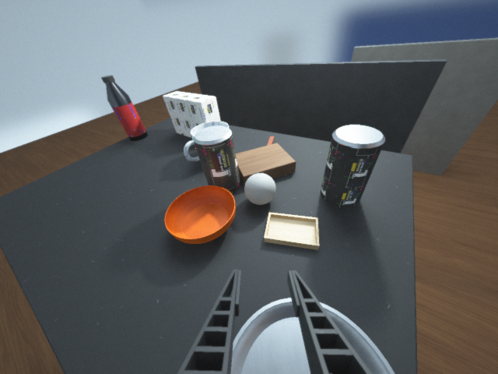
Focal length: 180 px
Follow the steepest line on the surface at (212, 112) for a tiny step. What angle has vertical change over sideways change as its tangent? 90°.
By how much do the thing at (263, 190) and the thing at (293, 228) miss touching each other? 0.02 m.
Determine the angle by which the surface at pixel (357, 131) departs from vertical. 90°.
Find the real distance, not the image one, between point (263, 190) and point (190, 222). 0.14 m.
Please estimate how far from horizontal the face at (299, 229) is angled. 0°.
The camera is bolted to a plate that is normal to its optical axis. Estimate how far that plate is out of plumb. 41°.
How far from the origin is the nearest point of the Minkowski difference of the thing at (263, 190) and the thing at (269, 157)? 0.02 m.
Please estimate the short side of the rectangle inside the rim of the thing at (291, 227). 0.04 m.
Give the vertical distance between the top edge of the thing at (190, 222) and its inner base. 0.03 m.
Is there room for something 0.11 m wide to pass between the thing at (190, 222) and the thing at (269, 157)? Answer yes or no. No.
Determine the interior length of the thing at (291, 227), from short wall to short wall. 0.07 m.
